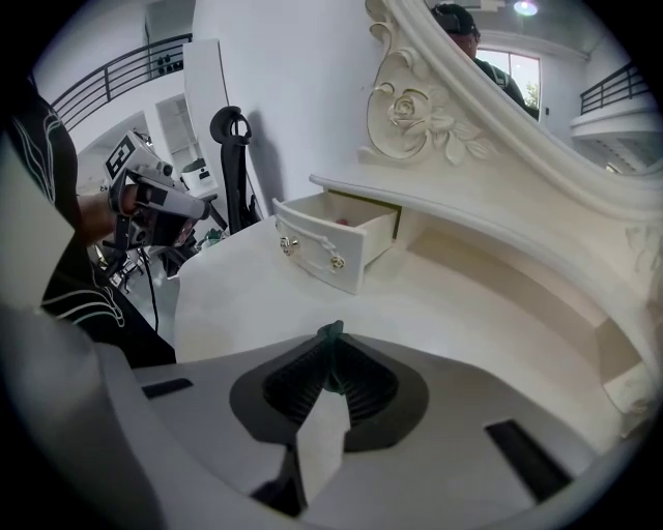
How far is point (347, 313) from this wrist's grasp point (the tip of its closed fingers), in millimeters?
56

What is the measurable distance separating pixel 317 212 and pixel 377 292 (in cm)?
17.7

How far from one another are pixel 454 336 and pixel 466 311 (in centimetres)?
3.9

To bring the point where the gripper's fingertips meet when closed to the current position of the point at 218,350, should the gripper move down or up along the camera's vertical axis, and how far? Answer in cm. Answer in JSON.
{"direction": "down", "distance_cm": 4.4}

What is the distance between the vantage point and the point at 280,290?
190 mm

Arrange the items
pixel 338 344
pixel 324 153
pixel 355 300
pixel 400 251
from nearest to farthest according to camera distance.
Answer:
pixel 338 344
pixel 355 300
pixel 400 251
pixel 324 153

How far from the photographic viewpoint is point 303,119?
1.262 ft

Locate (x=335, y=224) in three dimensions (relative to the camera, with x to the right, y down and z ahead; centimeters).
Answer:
(0.2, -3.4, 14.0)

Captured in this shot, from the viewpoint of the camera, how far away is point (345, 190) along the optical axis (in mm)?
191

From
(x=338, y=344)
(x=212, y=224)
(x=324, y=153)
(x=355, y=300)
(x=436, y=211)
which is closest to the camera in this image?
(x=338, y=344)

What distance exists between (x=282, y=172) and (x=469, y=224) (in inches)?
29.38

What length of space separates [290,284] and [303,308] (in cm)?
4.3

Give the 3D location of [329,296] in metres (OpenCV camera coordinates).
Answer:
(-0.004, 0.040, 0.176)

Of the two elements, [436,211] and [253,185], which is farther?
[253,185]

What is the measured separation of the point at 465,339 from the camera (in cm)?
11.8

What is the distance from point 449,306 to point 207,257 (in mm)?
403

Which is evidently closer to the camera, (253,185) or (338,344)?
(338,344)

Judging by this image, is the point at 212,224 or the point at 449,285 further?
the point at 212,224

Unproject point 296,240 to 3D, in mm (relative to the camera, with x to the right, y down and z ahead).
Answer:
(-43, -24, 180)

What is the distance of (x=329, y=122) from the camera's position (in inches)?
12.89

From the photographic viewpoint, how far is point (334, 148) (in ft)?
1.204

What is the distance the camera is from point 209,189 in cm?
91.8

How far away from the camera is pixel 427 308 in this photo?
0.150 meters

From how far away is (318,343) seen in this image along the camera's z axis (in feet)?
0.313

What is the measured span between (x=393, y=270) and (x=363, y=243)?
0.087 meters

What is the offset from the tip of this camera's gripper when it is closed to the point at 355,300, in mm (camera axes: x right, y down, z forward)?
(32, -9, 61)

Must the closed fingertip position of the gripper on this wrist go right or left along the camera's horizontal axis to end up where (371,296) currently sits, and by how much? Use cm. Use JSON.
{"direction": "right", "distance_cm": 5.0}
